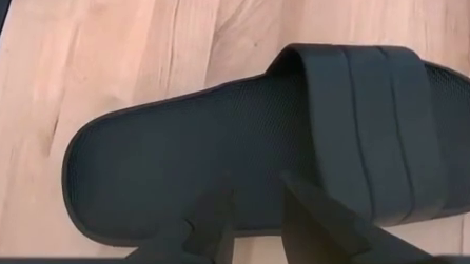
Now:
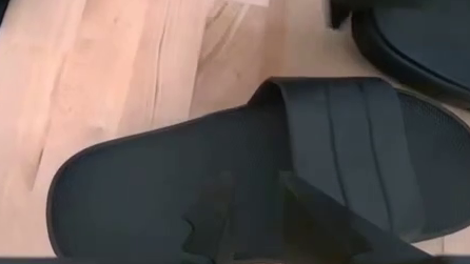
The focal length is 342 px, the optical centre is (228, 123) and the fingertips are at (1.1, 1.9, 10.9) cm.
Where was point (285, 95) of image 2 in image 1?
[305, 63]
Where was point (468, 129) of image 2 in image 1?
out of view
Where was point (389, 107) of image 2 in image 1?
[416, 79]
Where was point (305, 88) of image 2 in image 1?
[327, 57]
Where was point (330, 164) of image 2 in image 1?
[351, 137]
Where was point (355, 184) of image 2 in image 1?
[376, 158]
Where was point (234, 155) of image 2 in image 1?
[251, 124]
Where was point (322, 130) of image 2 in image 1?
[345, 101]
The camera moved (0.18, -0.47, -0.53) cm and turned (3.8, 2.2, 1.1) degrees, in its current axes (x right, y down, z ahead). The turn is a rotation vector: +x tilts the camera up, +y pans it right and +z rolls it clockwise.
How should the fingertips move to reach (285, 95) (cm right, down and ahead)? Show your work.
In image 1: (305, 63)
Lens distortion: small
Without the rotation = (305, 63) rotated by (-3.8, -2.2, -1.1) degrees = (290, 85)
Disparity in y = 85 - 95 = -10 px
Pixels from centre = 85 - 123 = -38 px
Depth = (focal length · move down - pixels from centre · move ahead) / disparity = (342 · (-0.47) - (-38) · (-0.53)) / (-10) = (-160.74 - 20.14) / (-10) = -180.88 / (-10) = 18.1 cm
Right of the camera = (x - centre x) · depth / focal length = (285 - 228) · 18.1 / 342 = 3.0 cm
Down from the camera = (y - centre y) · depth / focal length = (95 - 123) · 18.1 / 342 = -1.5 cm
From the fingertips = (right, down, depth) - fingertips = (3.0, -1.5, 18.1) - (1.1, 1.9, 10.9) = (1.9, -3.4, 7.2) cm
Between the fingers? no
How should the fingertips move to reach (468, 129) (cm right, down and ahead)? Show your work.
In image 1: out of view, so can't triangulate
Depth by eye ≈ 21.5 cm
Right of the camera ≈ 15.3 cm
Down from the camera ≈ 0.4 cm
From the fingertips = (right, down, depth) - fingertips = (15.3, 0.4, 21.5) - (1.1, 1.9, 10.9) = (14.2, -1.5, 10.6) cm
Between the fingers? no
